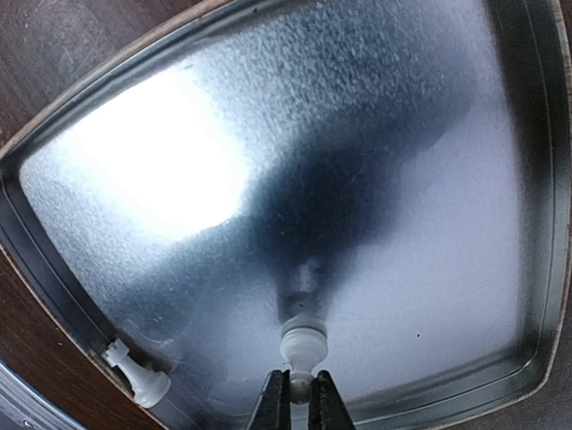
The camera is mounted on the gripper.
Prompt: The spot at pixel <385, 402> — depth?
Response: About 12.5 cm

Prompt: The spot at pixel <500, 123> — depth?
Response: About 6.9 cm

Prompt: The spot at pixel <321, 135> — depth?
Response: About 7.4 cm

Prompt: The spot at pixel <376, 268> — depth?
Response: About 9.1 cm

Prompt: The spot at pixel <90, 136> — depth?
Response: About 7.7 cm

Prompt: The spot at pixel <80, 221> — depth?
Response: About 9.0 cm

